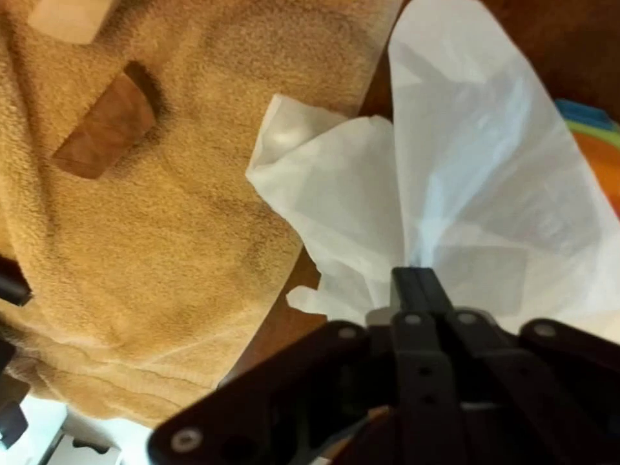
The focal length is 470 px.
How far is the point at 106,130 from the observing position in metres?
0.223

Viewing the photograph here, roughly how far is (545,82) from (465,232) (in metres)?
0.083

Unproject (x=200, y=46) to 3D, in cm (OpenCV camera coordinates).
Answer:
(-4.8, -8.1, 20.9)

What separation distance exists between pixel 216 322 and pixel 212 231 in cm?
8.2

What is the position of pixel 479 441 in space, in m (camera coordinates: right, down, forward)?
(0.031, 0.038, 0.084)

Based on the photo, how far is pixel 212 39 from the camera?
0.674ft

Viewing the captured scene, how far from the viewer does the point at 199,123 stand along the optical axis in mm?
238

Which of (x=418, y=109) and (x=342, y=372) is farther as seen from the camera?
(x=418, y=109)

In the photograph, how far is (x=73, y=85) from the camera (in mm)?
235

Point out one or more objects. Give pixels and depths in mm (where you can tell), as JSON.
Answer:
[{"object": "toy car", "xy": [619, 174]}, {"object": "cloth", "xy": [509, 212], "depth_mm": 167}]

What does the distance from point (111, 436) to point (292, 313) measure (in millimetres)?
2498

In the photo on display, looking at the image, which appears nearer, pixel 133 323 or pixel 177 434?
pixel 177 434

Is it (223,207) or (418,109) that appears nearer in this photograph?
(418,109)

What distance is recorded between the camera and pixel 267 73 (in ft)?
0.695

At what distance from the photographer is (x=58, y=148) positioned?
24.2 centimetres

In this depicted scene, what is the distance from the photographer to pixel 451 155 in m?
0.162

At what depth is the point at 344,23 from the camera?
191mm

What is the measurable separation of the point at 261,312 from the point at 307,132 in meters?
0.167
